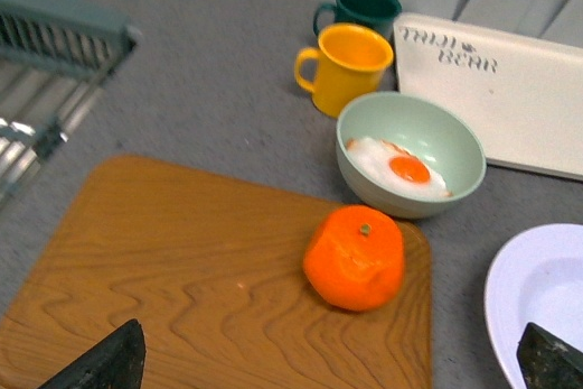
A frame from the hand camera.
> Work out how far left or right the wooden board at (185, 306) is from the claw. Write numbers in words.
left: eight centimetres
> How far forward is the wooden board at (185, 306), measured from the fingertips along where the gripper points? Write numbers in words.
eighteen centimetres
